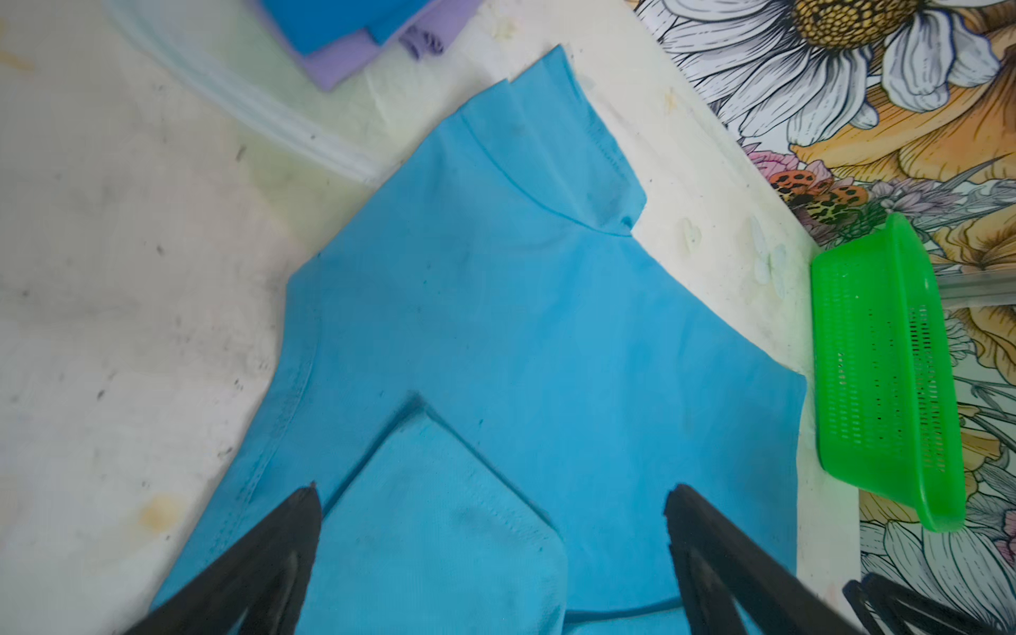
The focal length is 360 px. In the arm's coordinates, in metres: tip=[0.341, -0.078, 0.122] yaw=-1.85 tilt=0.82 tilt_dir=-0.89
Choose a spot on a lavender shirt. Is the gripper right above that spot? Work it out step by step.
Lavender shirt: pixel (340, 64)
Going straight down, the gripper lands at: (381, 446)
Offset right in the picture: about -0.035 m
Offset up in the picture: about 0.178 m
Picture right, in the arm's axes = (cos(yaw), sin(yaw)) = (cos(-1.85), sin(-1.85)) = (-0.276, -0.961)
Picture up, in the arm's axes = (-sin(yaw), cos(yaw)) = (0.961, -0.276)
Move = offset right * picture right + offset up * picture up = -0.035 * (-0.276, -0.961) + 0.178 * (0.961, -0.276) = (0.181, -0.015) m
Target = tip + move = (0.341, -0.078) + (0.181, -0.015) = (0.522, -0.093) m
Length of the move = sqrt(0.181^2 + (-0.015)^2) = 0.182 m
Lined up (within 0.02 m)? 0.182 >= 0.02, so no
